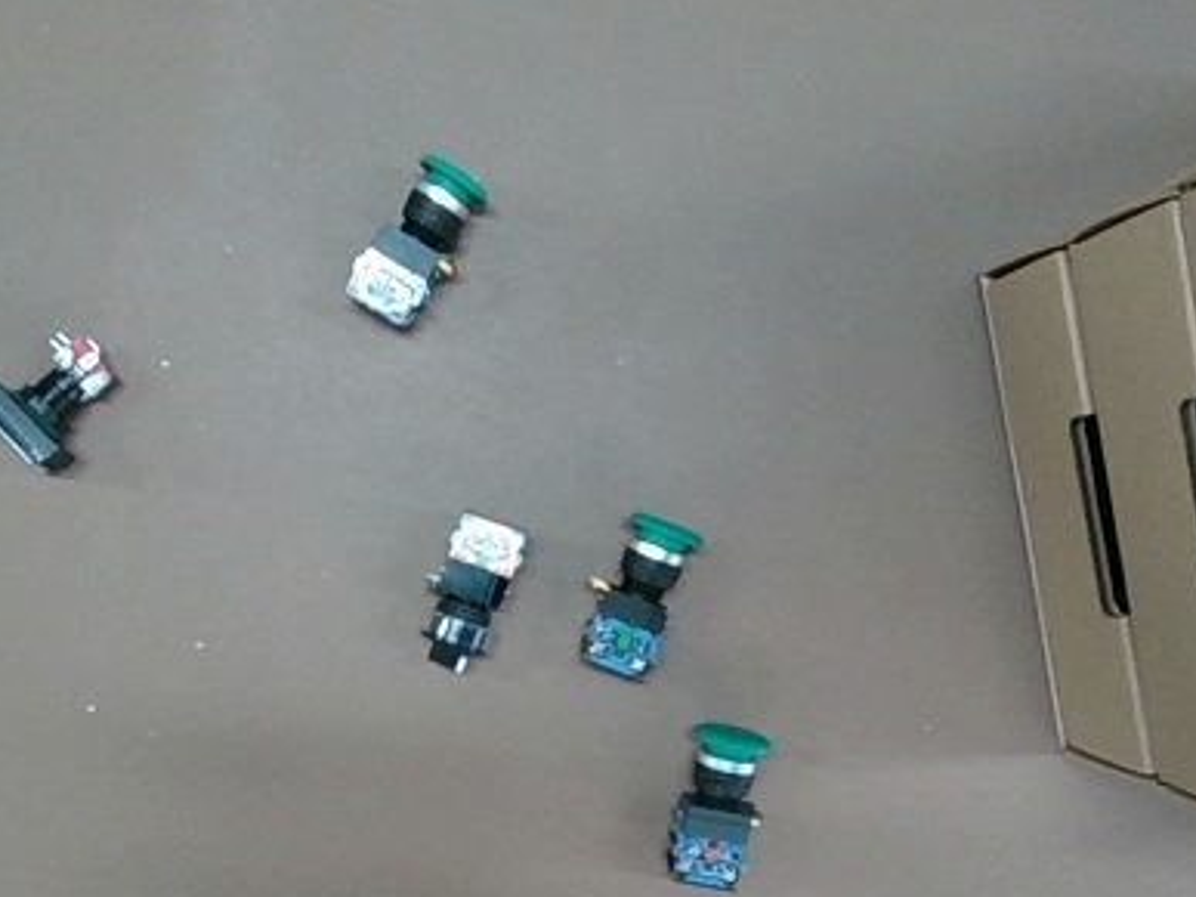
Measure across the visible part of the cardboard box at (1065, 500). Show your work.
True size ≈ 23.3 cm
Edges: (1024, 260), (1111, 763)
Size in pixels = √((1111 - 1024)² + (763 - 260)²) = 510 px
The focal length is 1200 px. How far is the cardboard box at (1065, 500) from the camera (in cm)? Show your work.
Distance = focal length · true size / size in pixels = 1200 · 23.3 / 510 = 54.8 cm
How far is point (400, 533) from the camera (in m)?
0.608
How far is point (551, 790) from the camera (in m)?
0.613
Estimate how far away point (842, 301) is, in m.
0.585
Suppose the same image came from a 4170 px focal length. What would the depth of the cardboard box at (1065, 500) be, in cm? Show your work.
Distance = focal length · true size / size in pixels = 4170 · 23.3 / 510 = 190.5 cm
